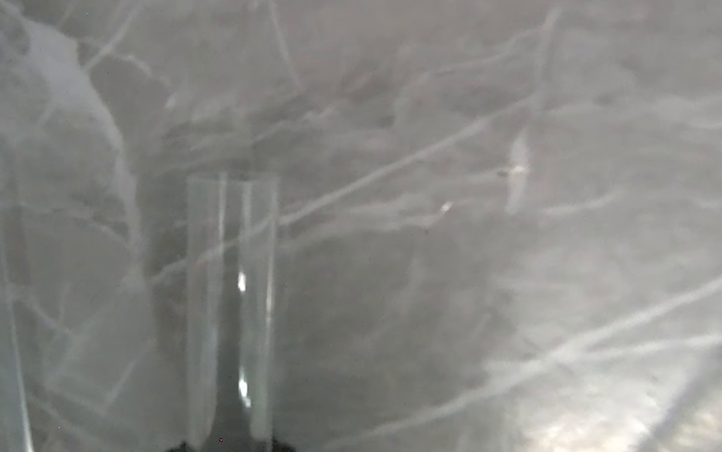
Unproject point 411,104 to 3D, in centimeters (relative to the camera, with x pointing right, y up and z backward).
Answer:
(0.7, 1.8, -8.4)

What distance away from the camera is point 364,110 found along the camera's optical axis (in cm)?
8.5

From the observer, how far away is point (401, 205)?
8.7cm

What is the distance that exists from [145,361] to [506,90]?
77 mm

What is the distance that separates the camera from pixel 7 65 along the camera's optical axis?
0.09 meters

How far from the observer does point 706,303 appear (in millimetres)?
88

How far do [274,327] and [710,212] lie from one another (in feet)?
0.22

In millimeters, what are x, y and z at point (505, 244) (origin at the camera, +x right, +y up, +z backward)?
(21, -2, -88)

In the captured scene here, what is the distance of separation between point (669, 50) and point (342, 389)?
0.224ft

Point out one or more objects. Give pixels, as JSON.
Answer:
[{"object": "unstoppered test tube", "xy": [232, 316]}]

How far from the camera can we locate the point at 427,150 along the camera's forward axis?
85 mm

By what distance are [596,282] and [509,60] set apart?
3.4 cm

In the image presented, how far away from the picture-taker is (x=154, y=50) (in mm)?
84

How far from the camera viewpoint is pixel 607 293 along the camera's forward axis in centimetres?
8.8

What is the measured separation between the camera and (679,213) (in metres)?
0.09
